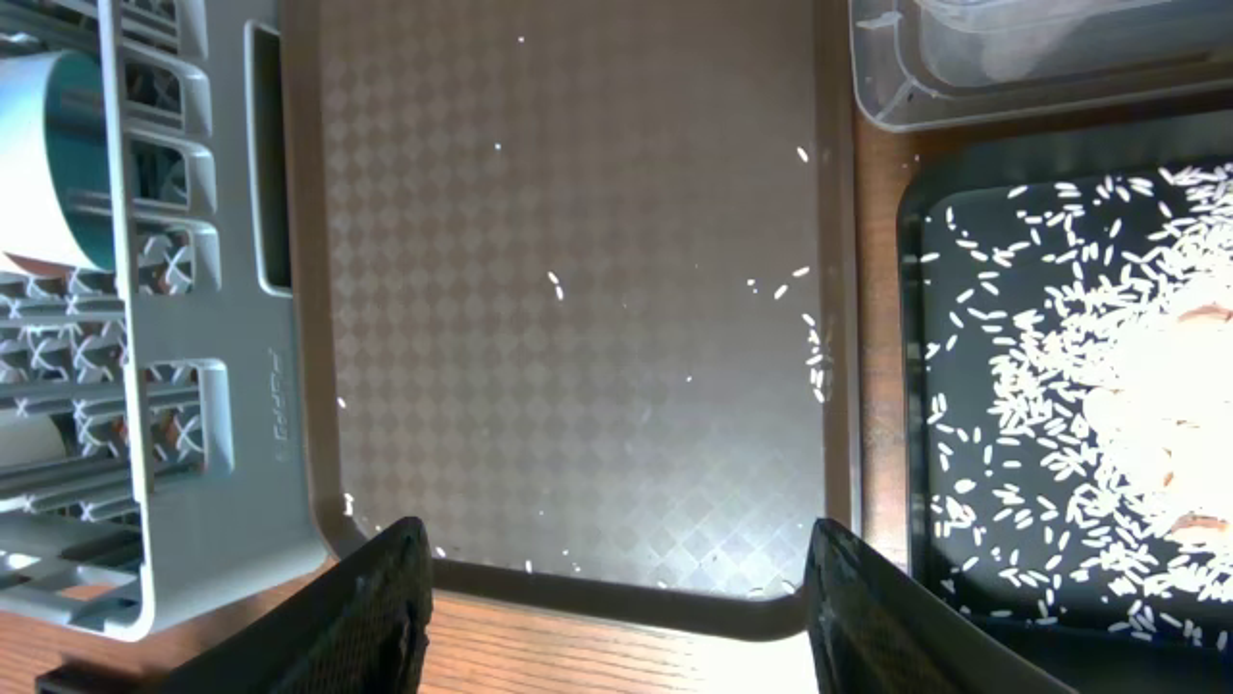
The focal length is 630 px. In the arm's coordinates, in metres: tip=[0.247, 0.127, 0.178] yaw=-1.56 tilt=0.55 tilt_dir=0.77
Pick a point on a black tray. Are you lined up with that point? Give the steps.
Black tray: pixel (966, 184)
Going straight down, the gripper lands at: (784, 411)
Gap right in the image ≈ 0.066 m
Gap up in the image ≈ 0.091 m
Image right, in the arm's axes = (cos(yaw), sin(yaw)) = (cos(-1.56), sin(-1.56)) = (0.011, -1.000)
Image up, in the arm's axes = (-sin(yaw), cos(yaw)) = (1.000, 0.011)
Move = gap right × image right + gap up × image up = 0.066 × (0.011, -1.000) + 0.091 × (1.000, 0.011) = (0.092, -0.065) m
Target = tip + move = (0.247, 0.127) + (0.092, -0.065) = (0.339, 0.062) m
Length of the move = √(0.092² + (-0.065)²) = 0.113 m
Lined up (within 0.02 m)? 0.113 ≥ 0.02, so no
